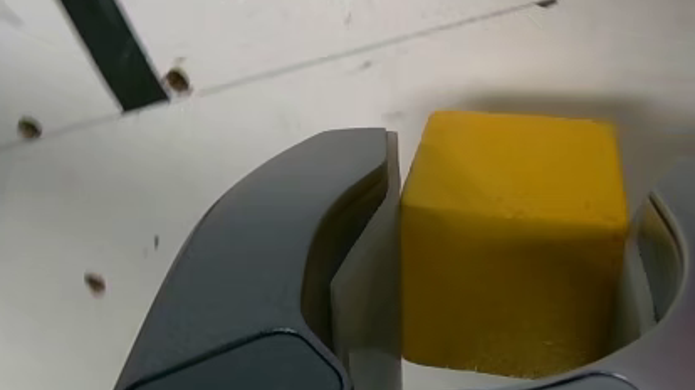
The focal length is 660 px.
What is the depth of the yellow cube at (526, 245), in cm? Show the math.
True size ≈ 3.5 cm
Edges: (401, 239), (622, 251)
Size in the image = √((622 − 401)² + (251 − 239)²) = 221 px
Distance from the camera = focal length × true size ÷ size in the image = 660 × 3.5 ÷ 221 = 10.5 cm
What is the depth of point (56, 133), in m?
0.207
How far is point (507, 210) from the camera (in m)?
0.104
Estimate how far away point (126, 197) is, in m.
0.215
